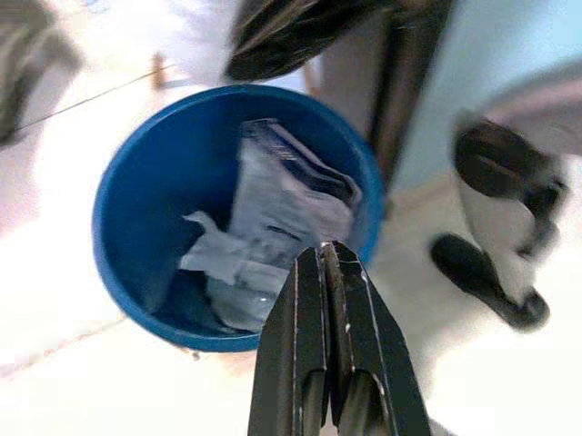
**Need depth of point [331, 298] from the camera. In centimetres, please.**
8 cm

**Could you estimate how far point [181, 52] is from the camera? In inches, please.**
21 in

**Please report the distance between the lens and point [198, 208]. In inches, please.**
22 in

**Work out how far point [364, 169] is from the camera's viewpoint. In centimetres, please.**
37 cm

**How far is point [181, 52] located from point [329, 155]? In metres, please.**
0.28 m

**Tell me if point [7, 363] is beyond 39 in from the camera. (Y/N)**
N

